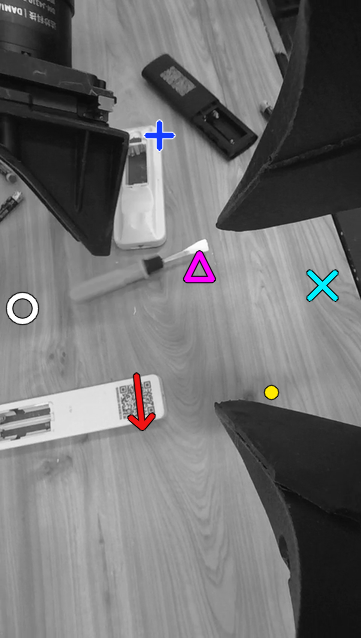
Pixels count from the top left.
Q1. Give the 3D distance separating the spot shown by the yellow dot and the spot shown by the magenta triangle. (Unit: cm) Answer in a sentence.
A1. A straight line from the spot shown by the yellow dot to the spot shown by the magenta triangle would be 12.8 centimetres long.

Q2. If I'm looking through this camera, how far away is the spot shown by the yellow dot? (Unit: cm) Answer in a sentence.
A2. The distance between the lens and the spot shown by the yellow dot is 26.9 centimetres.

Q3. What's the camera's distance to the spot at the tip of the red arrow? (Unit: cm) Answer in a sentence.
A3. The spot at the tip of the red arrow has a depth from the camera of 26.9 centimetres.

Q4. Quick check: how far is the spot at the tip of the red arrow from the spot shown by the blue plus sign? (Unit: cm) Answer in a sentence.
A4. The actual distance between the spot at the tip of the red arrow and the spot shown by the blue plus sign is close to 28.2 centimetres.

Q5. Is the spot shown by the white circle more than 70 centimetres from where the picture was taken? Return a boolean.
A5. False

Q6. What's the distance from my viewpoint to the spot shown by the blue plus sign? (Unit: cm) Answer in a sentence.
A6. The spot shown by the blue plus sign appears at a camera distance of 32.8 centimetres.

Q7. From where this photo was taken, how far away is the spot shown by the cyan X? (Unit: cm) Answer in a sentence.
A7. The estimated depth of the spot shown by the cyan X from the camera is 28.9 centimetres.

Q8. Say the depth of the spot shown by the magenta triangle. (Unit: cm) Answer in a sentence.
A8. The spot shown by the magenta triangle sits 30.3 centimetres from the camera.

